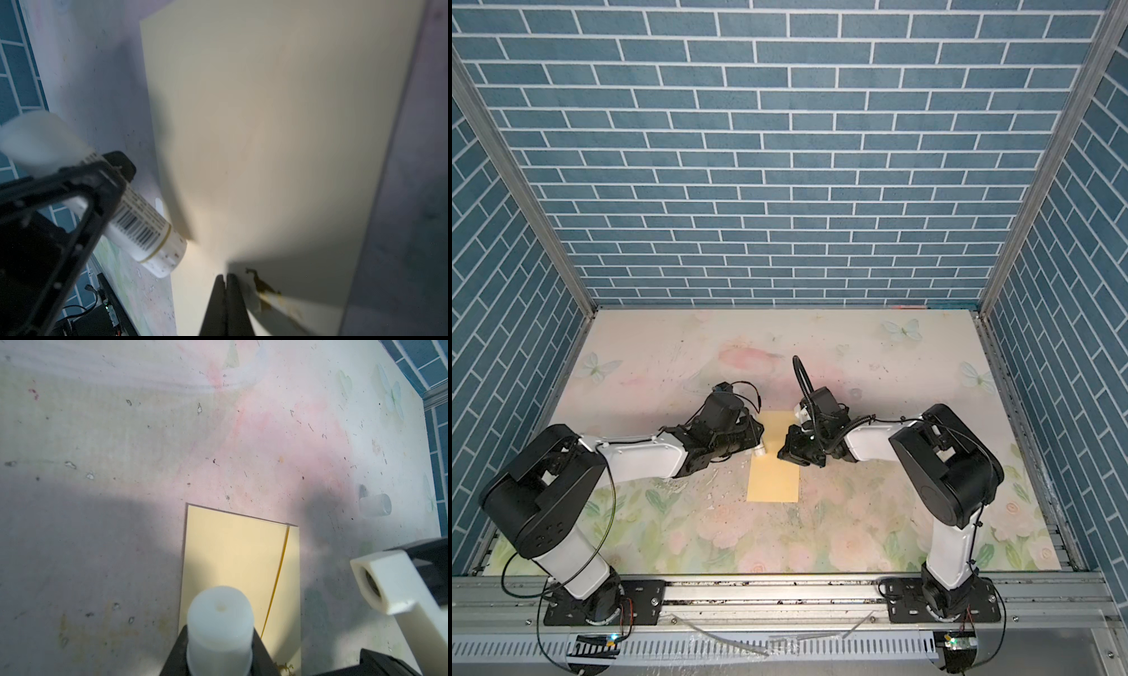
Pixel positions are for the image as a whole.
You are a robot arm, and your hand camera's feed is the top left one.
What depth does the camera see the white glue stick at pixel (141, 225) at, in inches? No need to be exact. Its depth is about 4 in.
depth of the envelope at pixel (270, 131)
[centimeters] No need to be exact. Close to 6 cm.
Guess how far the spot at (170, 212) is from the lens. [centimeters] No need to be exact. That's 13 cm.
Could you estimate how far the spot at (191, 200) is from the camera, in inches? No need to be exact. 4 in or so.
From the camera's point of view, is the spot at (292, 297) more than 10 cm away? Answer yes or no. no
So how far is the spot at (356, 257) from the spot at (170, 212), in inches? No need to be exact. Best guess: 4 in.
